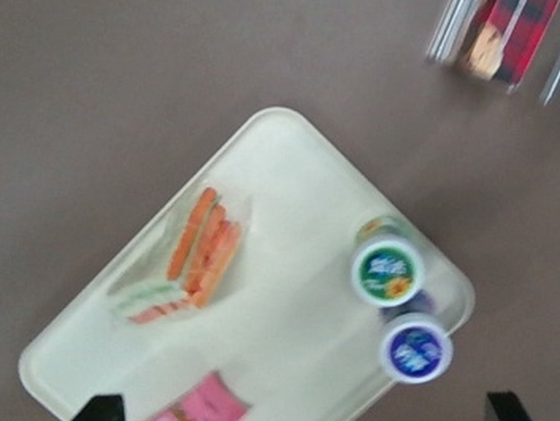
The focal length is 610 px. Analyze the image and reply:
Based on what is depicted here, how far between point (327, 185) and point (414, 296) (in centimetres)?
12.4

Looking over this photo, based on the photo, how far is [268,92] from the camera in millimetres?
532

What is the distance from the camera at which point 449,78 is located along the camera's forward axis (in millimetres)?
507

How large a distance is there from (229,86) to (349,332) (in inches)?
9.85

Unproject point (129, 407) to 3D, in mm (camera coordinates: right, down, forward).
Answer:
(-144, 191, 619)

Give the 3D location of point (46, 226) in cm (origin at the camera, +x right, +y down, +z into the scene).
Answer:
(-21.2, 1.4, 58.9)

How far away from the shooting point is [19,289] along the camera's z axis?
23.95 inches

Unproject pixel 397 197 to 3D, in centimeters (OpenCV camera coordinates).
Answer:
(10.5, -1.1, 53.8)

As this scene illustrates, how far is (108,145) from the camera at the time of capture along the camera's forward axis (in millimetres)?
563

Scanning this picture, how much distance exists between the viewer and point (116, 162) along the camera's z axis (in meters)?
0.566

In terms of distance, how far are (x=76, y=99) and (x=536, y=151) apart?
407 millimetres

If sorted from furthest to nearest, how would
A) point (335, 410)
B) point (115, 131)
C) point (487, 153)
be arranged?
point (335, 410) > point (115, 131) > point (487, 153)

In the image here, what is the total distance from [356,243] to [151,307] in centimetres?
19.9

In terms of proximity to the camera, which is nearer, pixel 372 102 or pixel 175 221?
pixel 372 102

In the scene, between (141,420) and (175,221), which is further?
(141,420)

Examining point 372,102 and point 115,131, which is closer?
point 372,102

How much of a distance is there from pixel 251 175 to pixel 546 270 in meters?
0.281

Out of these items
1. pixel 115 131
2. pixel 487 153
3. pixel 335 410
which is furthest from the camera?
pixel 335 410

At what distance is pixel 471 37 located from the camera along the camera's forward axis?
0.408 meters

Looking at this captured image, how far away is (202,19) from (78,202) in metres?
0.201

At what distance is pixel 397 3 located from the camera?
499mm

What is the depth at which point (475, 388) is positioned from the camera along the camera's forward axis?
57.1 cm

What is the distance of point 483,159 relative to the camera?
0.520m
